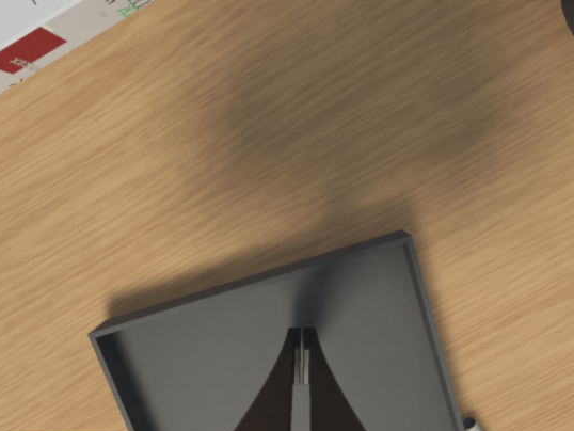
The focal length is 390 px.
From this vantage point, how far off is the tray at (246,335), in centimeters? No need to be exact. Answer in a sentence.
In this image, the depth of the tray at (246,335) is roughly 15 centimeters.
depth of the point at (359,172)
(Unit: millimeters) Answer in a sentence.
Measured from the camera, the point at (359,172) is 141 millimeters away.
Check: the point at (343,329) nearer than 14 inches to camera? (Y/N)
Y
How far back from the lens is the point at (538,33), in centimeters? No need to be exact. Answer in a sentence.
The distance between the lens and the point at (538,33) is 13 centimeters.
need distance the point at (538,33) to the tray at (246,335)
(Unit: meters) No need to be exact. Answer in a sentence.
distance from the point at (538,33) to the tray at (246,335) is roughly 0.15 meters
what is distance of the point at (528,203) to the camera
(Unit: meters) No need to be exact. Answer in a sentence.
The distance between the lens and the point at (528,203) is 0.14 meters.
